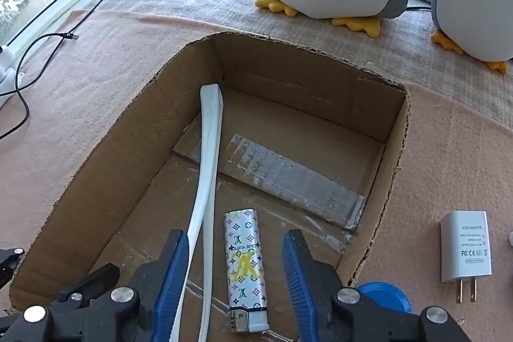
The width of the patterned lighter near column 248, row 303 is 2.2 centimeters.
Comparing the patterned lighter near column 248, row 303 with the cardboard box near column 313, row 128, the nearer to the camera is the patterned lighter.
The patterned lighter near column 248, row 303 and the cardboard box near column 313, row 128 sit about 13.8 centimeters from each other.
